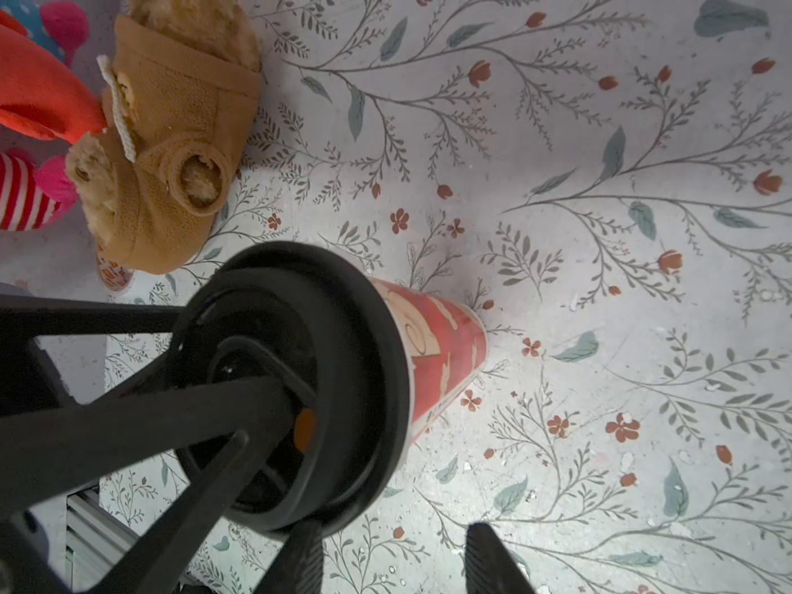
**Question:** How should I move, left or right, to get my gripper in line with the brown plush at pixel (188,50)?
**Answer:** Left.

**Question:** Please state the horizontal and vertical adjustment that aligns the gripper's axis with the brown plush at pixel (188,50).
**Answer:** Left by 6.0 inches / up by 5.3 inches.

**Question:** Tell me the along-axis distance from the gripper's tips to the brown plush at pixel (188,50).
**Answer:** 10.6 inches.

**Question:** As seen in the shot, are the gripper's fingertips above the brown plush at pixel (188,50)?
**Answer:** No.

